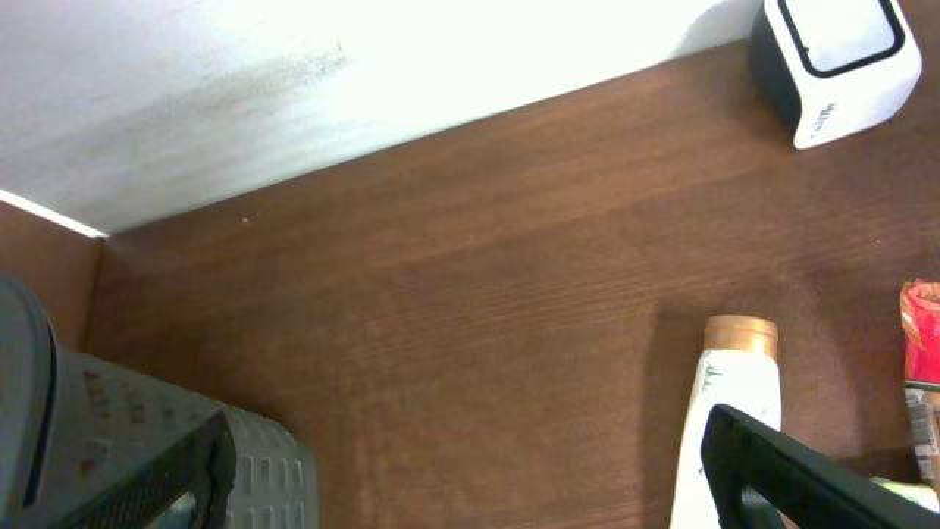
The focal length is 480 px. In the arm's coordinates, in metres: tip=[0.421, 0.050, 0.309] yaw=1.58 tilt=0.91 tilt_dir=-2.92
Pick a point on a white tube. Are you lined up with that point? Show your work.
White tube: pixel (739, 373)
Going straight down, the gripper lands at: (575, 470)
Gap right in the image ≈ 0.121 m
Gap up in the image ≈ 0.061 m
Image right, in the arm's axes = (cos(yaw), sin(yaw)) = (cos(1.58), sin(1.58)) = (-0.009, 1.000)
Image up, in the arm's axes = (-sin(yaw), cos(yaw)) = (-1.000, -0.009)
Move = gap right · image right + gap up · image up = 0.121 · (-0.009, 1.000) + 0.061 · (-1.000, -0.009) = (-0.062, 0.120) m
Goal = tip + move = (0.421, 0.050) + (-0.062, 0.120) = (0.359, 0.170) m
Distance to move = √((-0.062)² + 0.120²) = 0.135 m
Lined up (within 0.02 m)? 0.135 ≥ 0.02, so no
